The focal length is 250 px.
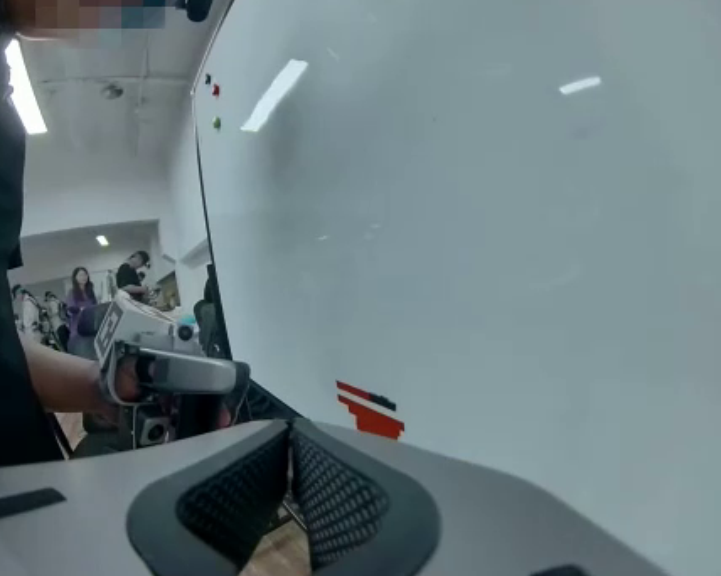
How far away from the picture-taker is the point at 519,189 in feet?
0.538

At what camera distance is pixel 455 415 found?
220mm

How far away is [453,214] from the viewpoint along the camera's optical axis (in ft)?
0.655

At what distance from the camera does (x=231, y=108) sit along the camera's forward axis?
0.416m

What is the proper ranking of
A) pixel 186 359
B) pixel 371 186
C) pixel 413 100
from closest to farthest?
pixel 186 359 < pixel 413 100 < pixel 371 186

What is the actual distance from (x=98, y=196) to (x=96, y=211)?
194 millimetres

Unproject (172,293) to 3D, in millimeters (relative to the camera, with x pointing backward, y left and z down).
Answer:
(-2970, 2626, 63)

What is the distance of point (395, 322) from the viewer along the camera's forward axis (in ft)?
0.840

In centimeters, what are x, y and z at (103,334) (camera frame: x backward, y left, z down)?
(-17.3, 25.5, 4.6)

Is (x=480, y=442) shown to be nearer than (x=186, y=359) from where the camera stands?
No

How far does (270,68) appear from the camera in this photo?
0.309m

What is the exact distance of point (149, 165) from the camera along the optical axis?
2416mm

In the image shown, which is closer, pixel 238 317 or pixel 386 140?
pixel 386 140

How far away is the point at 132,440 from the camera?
0.149 meters

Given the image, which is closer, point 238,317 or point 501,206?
point 501,206

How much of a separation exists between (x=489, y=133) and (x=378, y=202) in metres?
0.114

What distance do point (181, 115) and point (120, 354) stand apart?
9.724ft

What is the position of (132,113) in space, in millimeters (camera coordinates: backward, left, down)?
(-1607, 2132, -1814)

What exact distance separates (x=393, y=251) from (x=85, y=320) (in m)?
1.582

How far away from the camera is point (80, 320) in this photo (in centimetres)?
82.5

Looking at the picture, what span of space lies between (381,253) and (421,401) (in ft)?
0.497

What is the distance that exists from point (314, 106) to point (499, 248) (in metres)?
0.259

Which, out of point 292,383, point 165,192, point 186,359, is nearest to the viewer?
point 186,359
